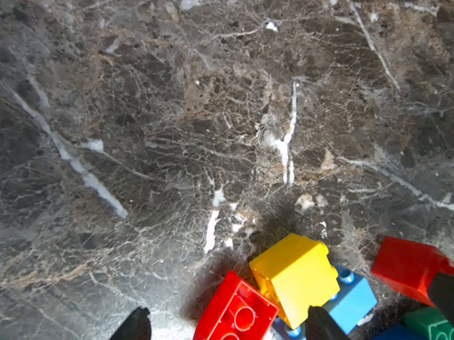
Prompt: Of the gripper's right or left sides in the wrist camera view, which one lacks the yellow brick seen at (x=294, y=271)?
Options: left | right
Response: left

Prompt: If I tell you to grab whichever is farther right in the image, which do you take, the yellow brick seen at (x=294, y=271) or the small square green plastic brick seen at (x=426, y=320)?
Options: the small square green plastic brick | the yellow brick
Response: the small square green plastic brick

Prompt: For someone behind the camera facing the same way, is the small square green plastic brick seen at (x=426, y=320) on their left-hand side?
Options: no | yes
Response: no

